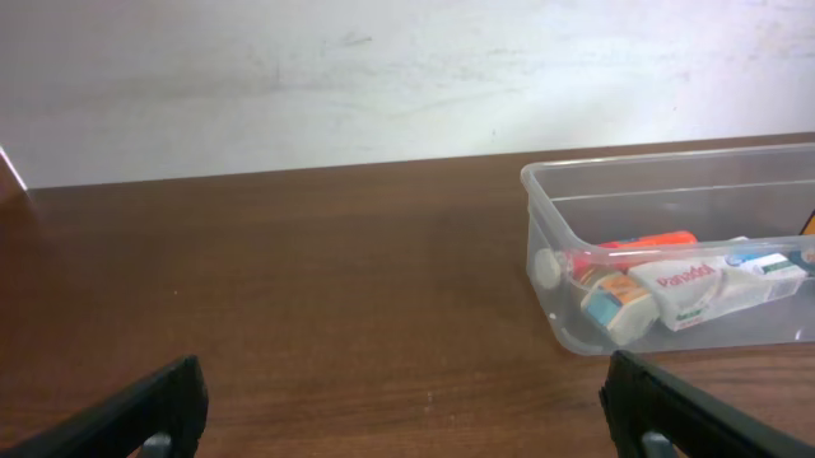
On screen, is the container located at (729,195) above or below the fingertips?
above
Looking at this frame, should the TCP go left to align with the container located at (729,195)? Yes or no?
no
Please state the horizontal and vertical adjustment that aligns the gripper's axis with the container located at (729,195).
28.1 centimetres right, 5.8 centimetres down
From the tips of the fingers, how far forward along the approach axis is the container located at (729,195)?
26.5 centimetres
